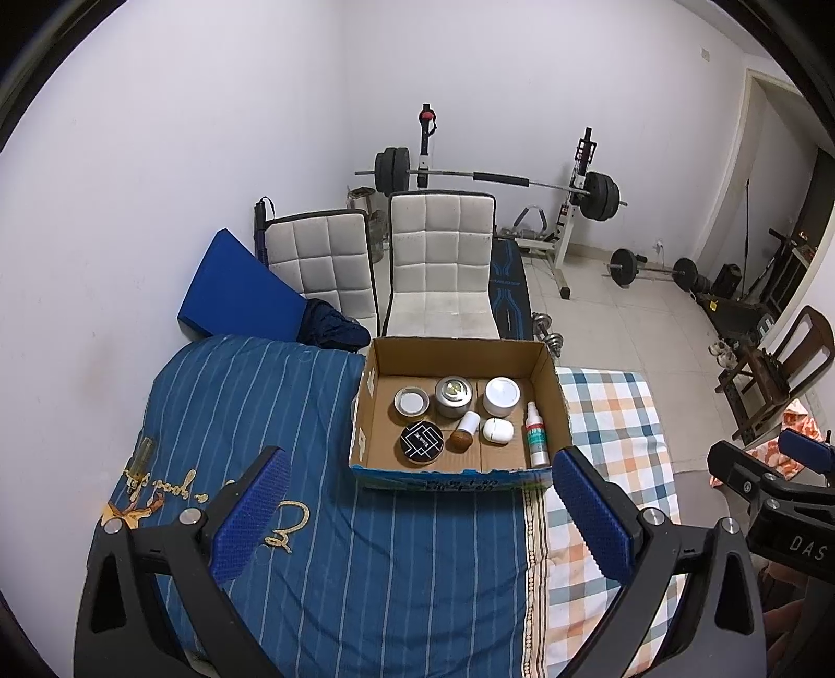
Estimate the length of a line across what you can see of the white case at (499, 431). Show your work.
Actual span ≈ 5.9 cm
Opposite edges: (482, 426), (513, 436)
Span in pixels = sqrt((513 - 482)^2 + (436 - 426)^2) = 33 px
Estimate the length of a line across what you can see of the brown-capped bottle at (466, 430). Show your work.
Actual span ≈ 8.0 cm
Opposite edges: (453, 451), (478, 414)
Span in pixels = sqrt((478 - 453)^2 + (451 - 414)^2) = 45 px
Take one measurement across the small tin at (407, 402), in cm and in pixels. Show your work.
Actual span ≈ 6.7 cm
Opposite edges: (393, 402), (429, 402)
Span in pixels = 429 - 393 = 36 px
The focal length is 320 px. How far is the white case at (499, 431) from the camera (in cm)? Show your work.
Distance = focal length * actual span / span in pixels = 320 * 5.9 / 33 = 57.2 cm
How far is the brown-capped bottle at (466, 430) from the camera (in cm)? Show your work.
Distance = focal length * actual span / span in pixels = 320 * 8.0 / 45 = 56.9 cm
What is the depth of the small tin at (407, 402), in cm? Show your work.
Distance = focal length * actual span / span in pixels = 320 * 6.7 / 36 = 59.6 cm
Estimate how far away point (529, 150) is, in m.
1.750
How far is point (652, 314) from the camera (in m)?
1.908
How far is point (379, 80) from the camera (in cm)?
145.9
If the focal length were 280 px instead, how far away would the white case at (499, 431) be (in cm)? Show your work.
Distance = focal length * actual span / span in pixels = 280 * 5.9 / 33 = 50.1 cm
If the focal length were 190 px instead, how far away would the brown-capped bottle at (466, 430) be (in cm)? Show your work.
Distance = focal length * actual span / span in pixels = 190 * 8.0 / 45 = 33.8 cm
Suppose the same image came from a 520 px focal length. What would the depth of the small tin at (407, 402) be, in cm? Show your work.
Distance = focal length * actual span / span in pixels = 520 * 6.7 / 36 = 96.8 cm
